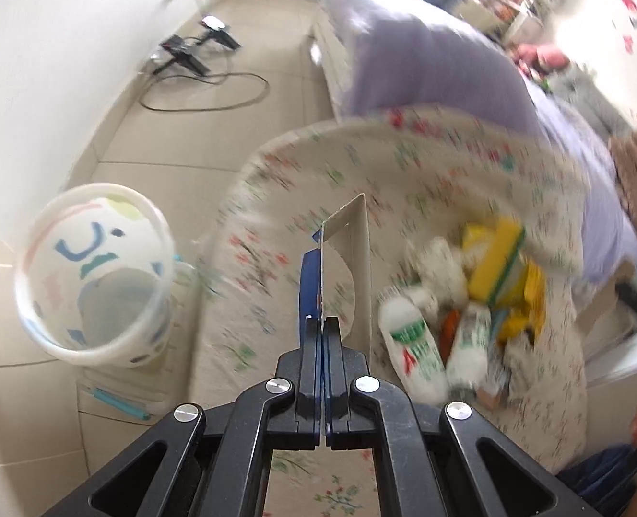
Q: Hey, which is nearer the camera, the floral-covered table at (284, 235) or the white patterned bin at (92, 273)?
1: the white patterned bin 2: the floral-covered table
A: 2
Q: Report the point-to-point distance between the yellow-green sponge at (500, 259) and the spot at (220, 337).
1: 27.1 centimeters 2: 45.2 centimeters
A: 1
Q: How much more depth does the spot at (338, 268) have than the spot at (333, 496)?
1: 15.7 centimeters 2: 10.4 centimeters
A: 2
Q: Report the depth value at the yellow-green sponge at (500, 259).
1: 25.7 centimeters 2: 13.2 centimeters
A: 1
Q: What's the camera depth reading for the spot at (449, 308)?
1: 58.3 centimeters 2: 28.7 centimeters 3: 14.1 centimeters 4: 7.0 centimeters
A: 2
Q: Estimate the camera's range to the spot at (103, 419).
1: 37.1 centimeters 2: 66.5 centimeters 3: 11.6 centimeters 4: 20.7 centimeters
A: 1
Q: Find how much deeper the spot at (524, 178) is than the spot at (220, 337) in this image.
1: 1.9 centimeters 2: 3.9 centimeters 3: 8.2 centimeters
A: 3
Q: What is the distance between the camera and the spot at (289, 131)?
1: 86.7 centimeters 2: 39.5 centimeters 3: 18.0 centimeters 4: 190.3 centimeters
A: 1
